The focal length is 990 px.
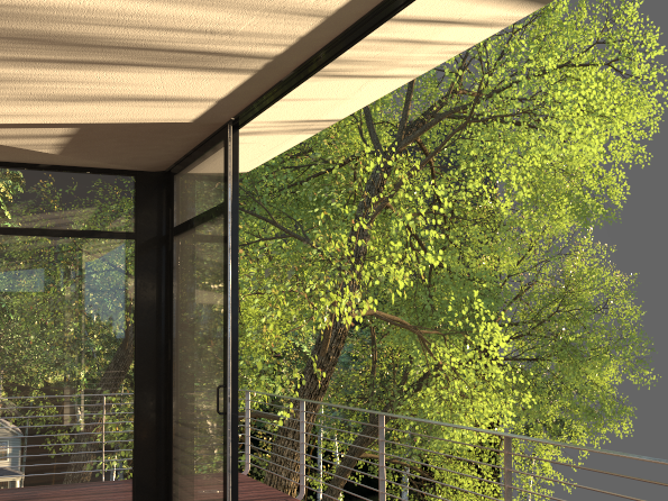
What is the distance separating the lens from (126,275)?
749 cm

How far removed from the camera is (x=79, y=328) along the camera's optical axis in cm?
735

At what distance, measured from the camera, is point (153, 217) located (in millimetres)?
7581

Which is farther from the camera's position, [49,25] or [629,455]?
[629,455]

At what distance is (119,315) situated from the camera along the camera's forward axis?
7.45 meters

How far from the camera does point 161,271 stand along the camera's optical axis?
756 cm

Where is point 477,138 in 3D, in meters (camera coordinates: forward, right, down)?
(12.95, 1.88, -1.47)

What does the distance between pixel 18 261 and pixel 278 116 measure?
7.98 ft

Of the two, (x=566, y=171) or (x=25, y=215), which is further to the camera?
(x=566, y=171)

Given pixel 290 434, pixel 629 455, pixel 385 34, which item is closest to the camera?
pixel 629 455

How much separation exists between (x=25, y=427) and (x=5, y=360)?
1.58 ft

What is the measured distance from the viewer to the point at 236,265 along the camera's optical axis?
589 centimetres

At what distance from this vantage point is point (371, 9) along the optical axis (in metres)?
3.77

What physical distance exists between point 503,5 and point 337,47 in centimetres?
74

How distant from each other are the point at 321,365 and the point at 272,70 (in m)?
6.83

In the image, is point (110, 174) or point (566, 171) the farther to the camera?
point (566, 171)

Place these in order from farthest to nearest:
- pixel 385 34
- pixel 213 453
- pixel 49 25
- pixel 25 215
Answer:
pixel 25 215
pixel 213 453
pixel 385 34
pixel 49 25

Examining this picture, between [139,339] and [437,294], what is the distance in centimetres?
813

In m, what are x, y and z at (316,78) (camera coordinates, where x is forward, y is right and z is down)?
(4.93, -0.08, -0.84)

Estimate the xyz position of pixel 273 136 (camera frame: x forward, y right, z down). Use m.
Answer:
(6.70, -0.38, -0.75)

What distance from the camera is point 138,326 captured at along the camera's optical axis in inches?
294

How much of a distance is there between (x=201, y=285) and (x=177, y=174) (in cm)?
111

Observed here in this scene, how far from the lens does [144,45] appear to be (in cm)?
394
